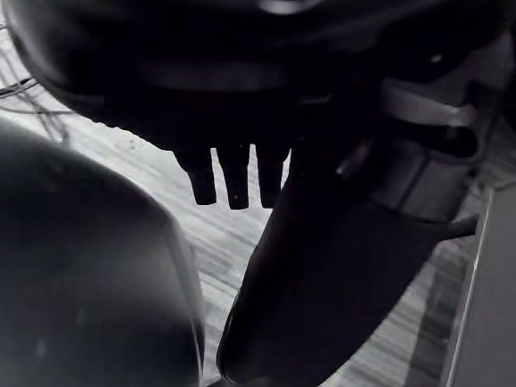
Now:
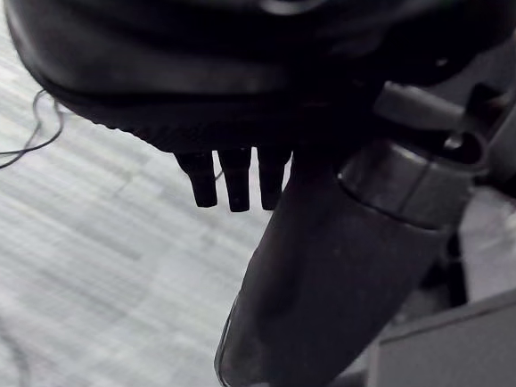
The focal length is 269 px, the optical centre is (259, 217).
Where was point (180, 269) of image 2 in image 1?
hidden
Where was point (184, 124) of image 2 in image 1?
on the gripper
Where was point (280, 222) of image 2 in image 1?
on the gripper
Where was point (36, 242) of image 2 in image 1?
hidden
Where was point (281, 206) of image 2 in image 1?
on the gripper
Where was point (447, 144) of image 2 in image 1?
on the gripper
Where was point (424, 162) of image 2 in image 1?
on the gripper
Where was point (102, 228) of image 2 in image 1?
hidden
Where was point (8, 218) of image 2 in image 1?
hidden
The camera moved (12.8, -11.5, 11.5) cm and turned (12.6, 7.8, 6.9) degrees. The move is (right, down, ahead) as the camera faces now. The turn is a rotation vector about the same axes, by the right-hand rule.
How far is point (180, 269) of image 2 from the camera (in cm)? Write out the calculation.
Same point in image 1: hidden, so can't triangulate
Estimated depth ≈ 67.6 cm
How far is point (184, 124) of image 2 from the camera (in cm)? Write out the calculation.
Same point in image 1: it moves with the camera, so can't triangulate
Estimated depth ≈ 6.1 cm
